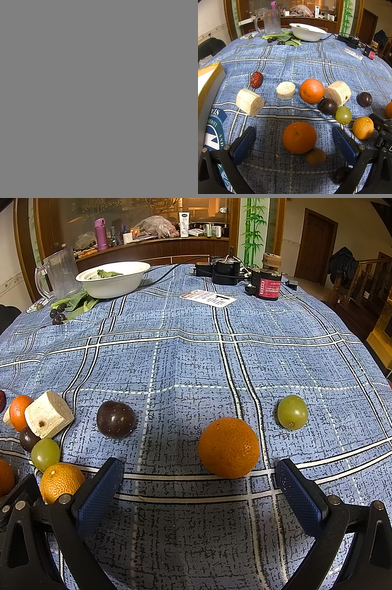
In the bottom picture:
(1) Is the dark plum located at column 115, row 418 nearer to the point the photo was taken from than the paper card located at column 212, row 299? Return a boolean.
Solution: true
(2) Find the depth of the point at column 304, row 350. Answer in a sentence.
Solution: I'd estimate 7.3 in.
(3) Is the point at column 343, row 385 out past 4 in from the camera? Return a boolean.
Solution: true
(4) distance camera the green grape located at column 292, row 412
Answer in a sentence.
Solution: That's 4.5 in.
(5) The orange located at column 228, row 447 and the point at column 54, row 438: which is further from the camera? Answer in a sentence.
Solution: The point at column 54, row 438 is further.
(6) Of the two, the point at column 237, row 552 and the point at column 194, row 371, which is closest to the camera? Tell me briefly.
Solution: Looks like the point at column 237, row 552.
(7) So how far away from us is the point at column 305, row 440 in this picture? Tell me briefly.
Solution: Maybe 4.6 in.
